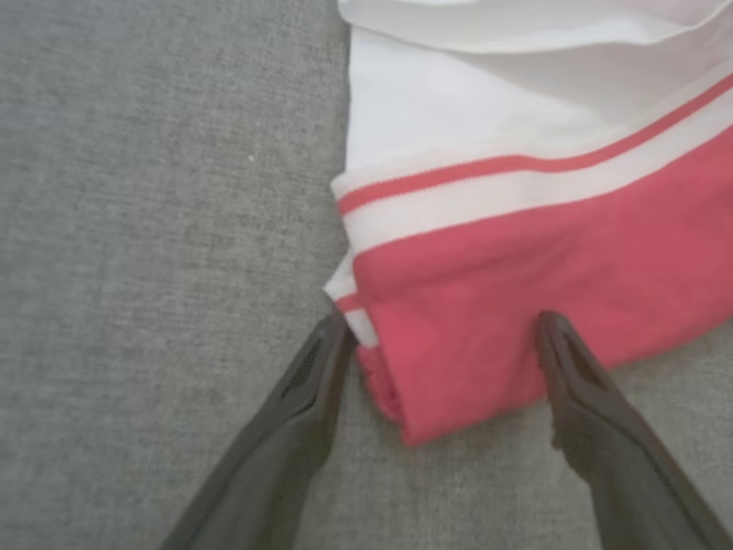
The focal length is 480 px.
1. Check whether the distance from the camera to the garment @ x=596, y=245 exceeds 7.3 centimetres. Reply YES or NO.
YES
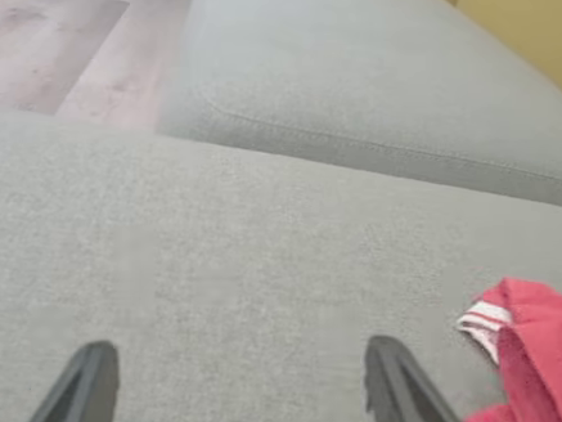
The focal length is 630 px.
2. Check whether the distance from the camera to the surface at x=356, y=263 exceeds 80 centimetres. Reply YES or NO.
NO
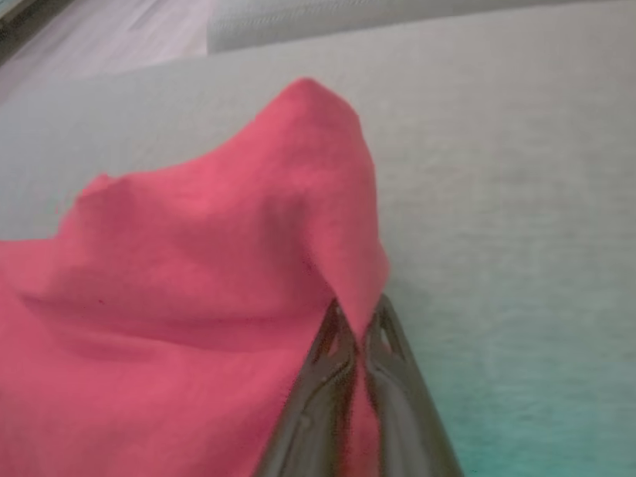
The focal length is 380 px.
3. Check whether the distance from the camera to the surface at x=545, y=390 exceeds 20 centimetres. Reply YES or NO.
NO
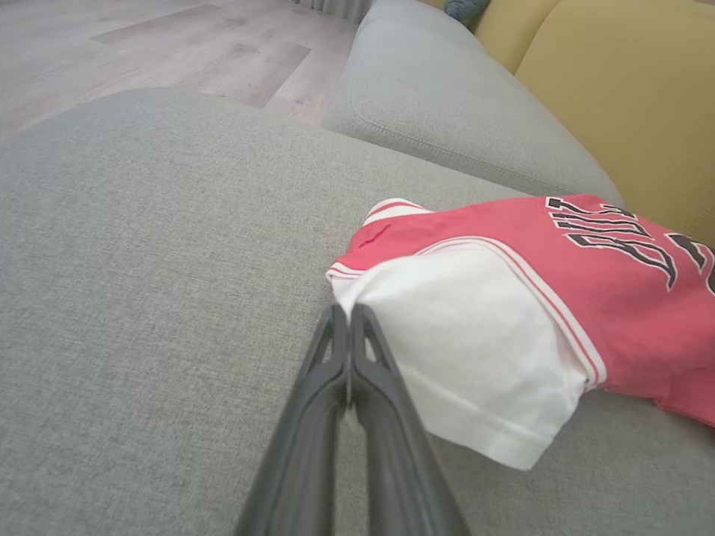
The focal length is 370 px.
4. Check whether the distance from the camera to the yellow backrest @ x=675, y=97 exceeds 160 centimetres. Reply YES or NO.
NO
